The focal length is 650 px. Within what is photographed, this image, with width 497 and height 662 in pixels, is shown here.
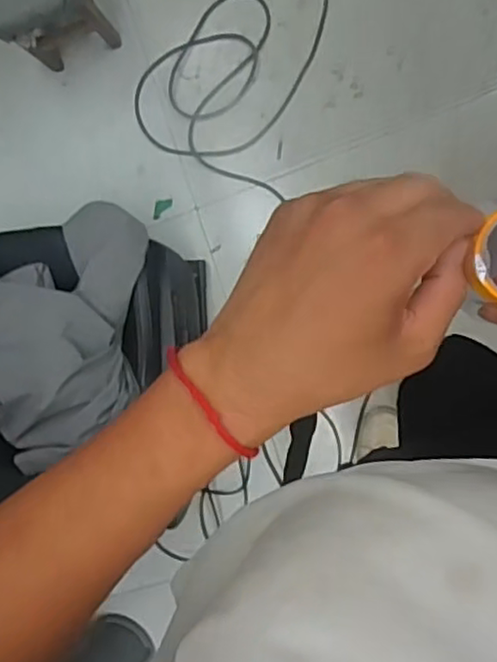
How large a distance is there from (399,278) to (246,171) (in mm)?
1222

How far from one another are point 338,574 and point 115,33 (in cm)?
143.0

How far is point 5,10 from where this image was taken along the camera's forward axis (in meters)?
1.23

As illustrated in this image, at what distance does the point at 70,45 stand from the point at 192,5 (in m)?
0.29

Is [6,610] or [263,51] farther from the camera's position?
[263,51]

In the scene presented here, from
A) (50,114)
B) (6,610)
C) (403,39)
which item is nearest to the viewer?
(6,610)

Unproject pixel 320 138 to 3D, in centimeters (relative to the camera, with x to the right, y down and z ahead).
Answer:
(15.4, -41.4, 139.6)

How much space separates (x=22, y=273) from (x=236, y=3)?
0.76 m

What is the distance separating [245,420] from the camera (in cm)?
28.5

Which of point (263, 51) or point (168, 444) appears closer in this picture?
point (168, 444)

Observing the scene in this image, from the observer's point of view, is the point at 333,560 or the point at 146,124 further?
the point at 146,124

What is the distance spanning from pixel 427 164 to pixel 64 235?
0.73m

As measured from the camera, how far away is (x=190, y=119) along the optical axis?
1467mm

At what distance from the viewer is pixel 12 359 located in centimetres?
118.9

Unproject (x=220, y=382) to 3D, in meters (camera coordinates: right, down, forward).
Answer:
(-0.012, 0.023, 0.287)

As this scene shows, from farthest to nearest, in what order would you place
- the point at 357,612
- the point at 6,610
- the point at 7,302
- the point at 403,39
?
the point at 403,39, the point at 7,302, the point at 6,610, the point at 357,612

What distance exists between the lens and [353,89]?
1384 millimetres

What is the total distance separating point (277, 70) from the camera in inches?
55.79

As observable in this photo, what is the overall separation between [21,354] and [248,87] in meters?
0.76

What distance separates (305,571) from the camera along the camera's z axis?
0.30 metres

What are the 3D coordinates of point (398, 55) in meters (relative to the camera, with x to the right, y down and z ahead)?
(0.314, -0.578, 1.361)

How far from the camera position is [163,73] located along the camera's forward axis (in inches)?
57.68

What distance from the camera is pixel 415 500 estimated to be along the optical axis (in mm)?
331
